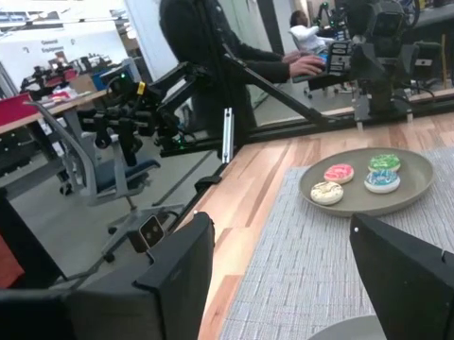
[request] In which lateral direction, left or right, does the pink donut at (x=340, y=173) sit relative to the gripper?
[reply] It's right for the pink donut at (x=340, y=173).
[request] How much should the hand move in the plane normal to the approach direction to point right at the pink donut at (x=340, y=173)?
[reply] Move 13.2 centimeters to the right and 12.5 centimeters down.
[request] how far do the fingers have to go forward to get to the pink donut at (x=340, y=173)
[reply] Estimated 38.0 centimeters.
